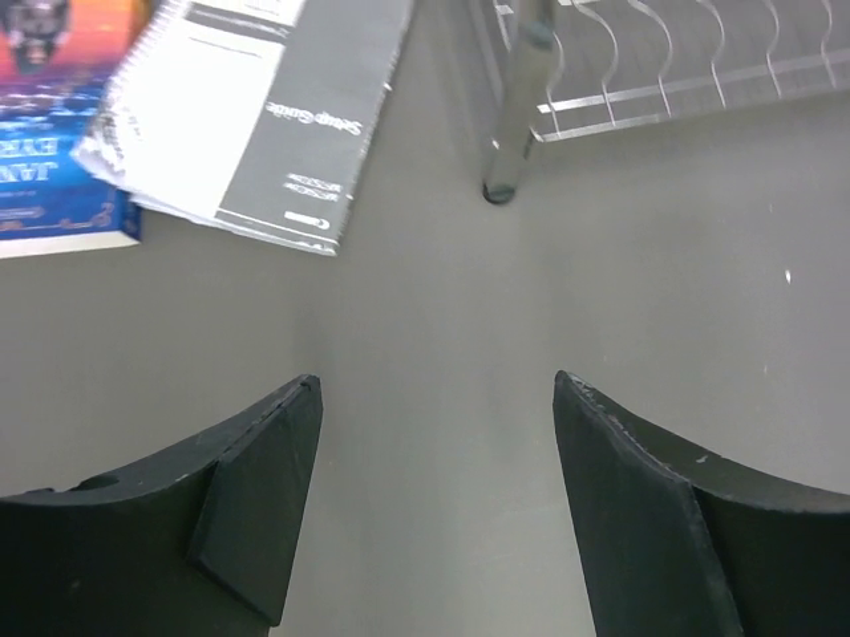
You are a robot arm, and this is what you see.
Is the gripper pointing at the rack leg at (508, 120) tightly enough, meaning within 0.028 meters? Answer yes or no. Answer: No.
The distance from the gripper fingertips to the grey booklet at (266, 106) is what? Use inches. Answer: 12.5 inches.
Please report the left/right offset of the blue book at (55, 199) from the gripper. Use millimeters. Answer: 262 millimeters to the left.
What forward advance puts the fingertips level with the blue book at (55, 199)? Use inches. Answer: 8.1 inches.
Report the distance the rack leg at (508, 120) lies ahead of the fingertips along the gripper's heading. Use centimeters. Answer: 18.9 centimeters.
